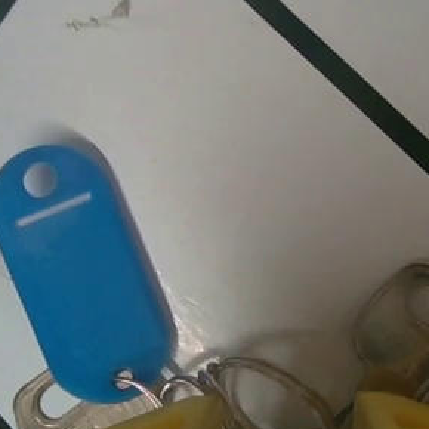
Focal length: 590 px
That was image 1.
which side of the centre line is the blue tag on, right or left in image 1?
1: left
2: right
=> 1
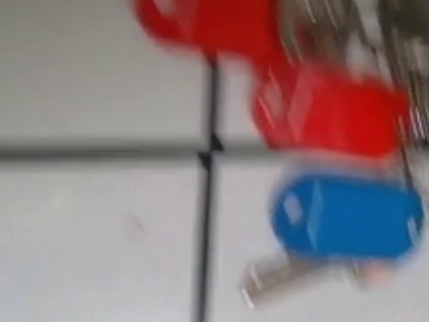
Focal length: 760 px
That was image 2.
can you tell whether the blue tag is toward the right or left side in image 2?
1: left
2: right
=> 2
